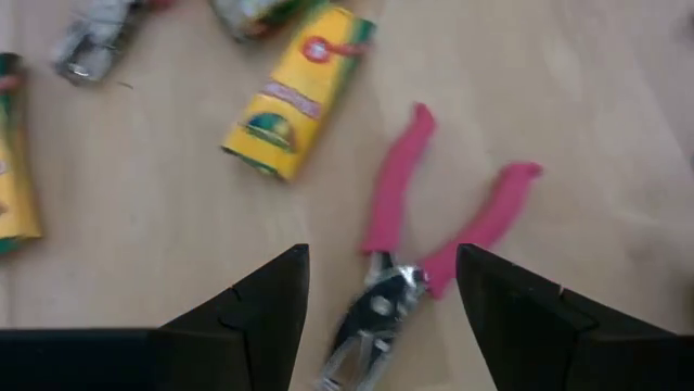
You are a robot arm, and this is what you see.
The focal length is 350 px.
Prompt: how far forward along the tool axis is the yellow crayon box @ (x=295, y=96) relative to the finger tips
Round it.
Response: 0.08 m

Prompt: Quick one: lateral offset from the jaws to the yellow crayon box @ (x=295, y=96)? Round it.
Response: left by 0.04 m

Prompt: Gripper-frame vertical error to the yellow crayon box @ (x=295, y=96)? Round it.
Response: up by 0.04 m

